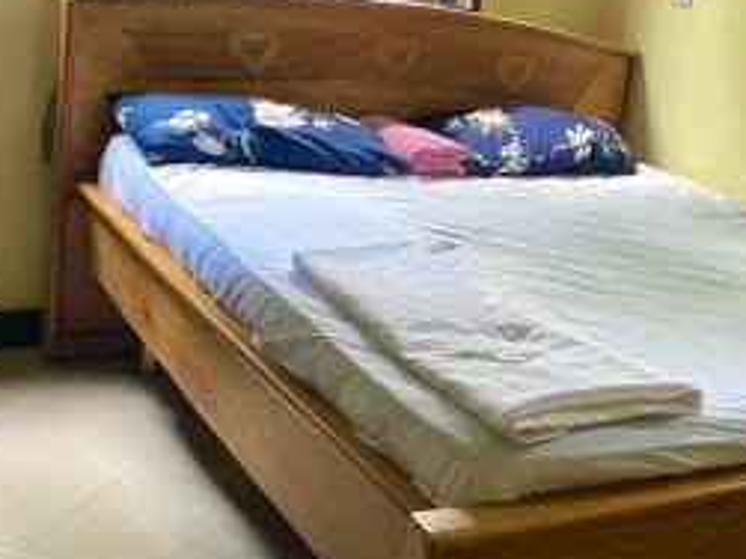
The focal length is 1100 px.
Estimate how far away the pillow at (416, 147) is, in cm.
286.9
